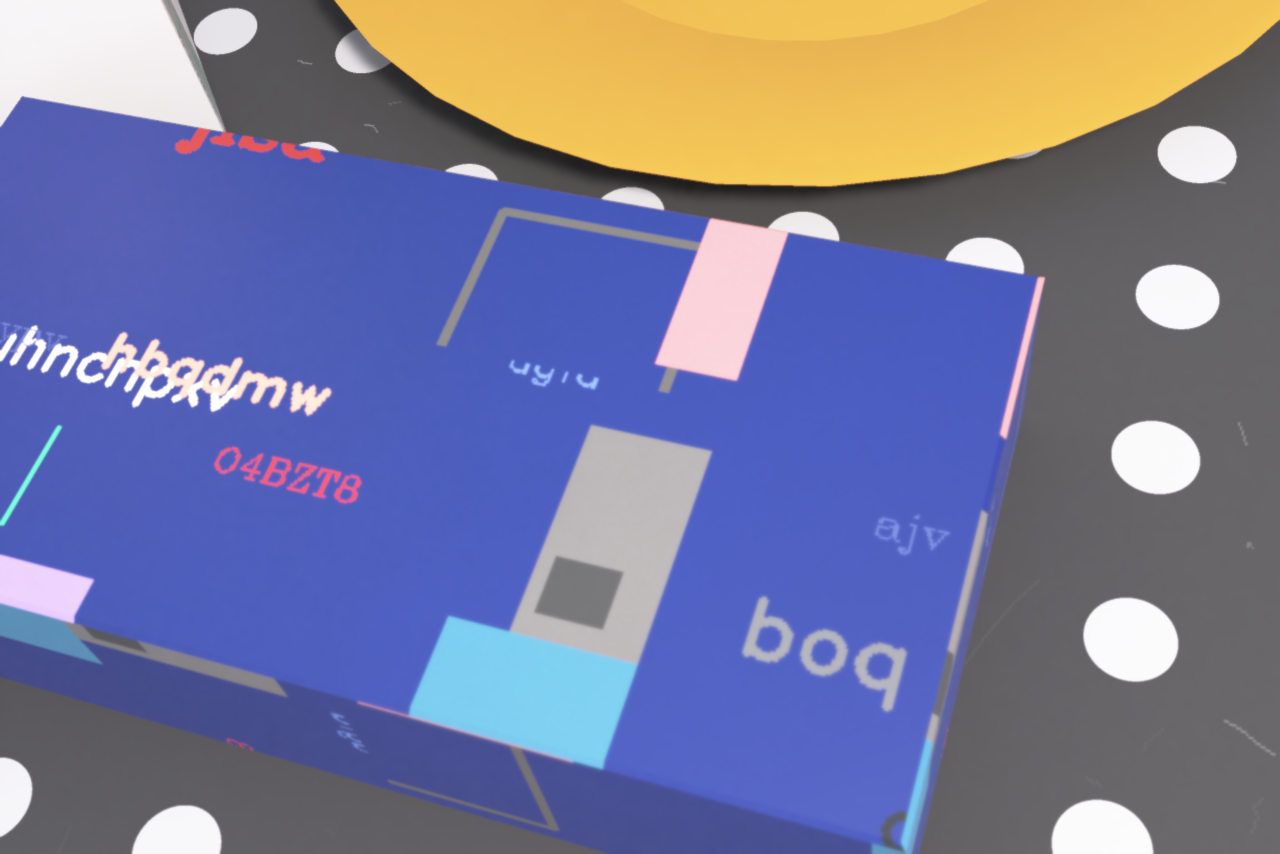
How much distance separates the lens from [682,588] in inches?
8.25

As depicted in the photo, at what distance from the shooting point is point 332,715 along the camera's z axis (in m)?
0.216

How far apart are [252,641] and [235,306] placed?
58 millimetres

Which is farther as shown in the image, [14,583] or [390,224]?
[390,224]

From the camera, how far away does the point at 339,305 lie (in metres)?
0.242

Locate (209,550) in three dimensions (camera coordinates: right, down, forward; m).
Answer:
(-0.060, 0.017, 0.221)

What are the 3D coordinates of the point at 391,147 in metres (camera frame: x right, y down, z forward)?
(-0.049, -0.055, 0.312)

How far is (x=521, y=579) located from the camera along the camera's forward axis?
0.213 metres

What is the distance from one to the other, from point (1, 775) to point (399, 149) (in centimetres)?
13.6

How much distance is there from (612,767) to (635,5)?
0.176 m

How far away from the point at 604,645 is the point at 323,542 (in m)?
0.043

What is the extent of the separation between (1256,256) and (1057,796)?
10.5 cm

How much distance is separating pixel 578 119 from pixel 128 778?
5.37 inches

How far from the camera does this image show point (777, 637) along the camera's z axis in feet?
0.670

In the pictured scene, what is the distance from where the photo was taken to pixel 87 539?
224 millimetres

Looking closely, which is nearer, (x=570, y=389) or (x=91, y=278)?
(x=570, y=389)

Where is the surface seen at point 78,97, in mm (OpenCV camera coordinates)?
(-101, -60, 288)

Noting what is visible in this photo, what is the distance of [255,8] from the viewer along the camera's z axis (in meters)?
0.339

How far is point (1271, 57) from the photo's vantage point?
299mm

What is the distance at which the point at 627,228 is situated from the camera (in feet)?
0.800

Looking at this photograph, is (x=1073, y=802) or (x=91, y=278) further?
(x=91, y=278)
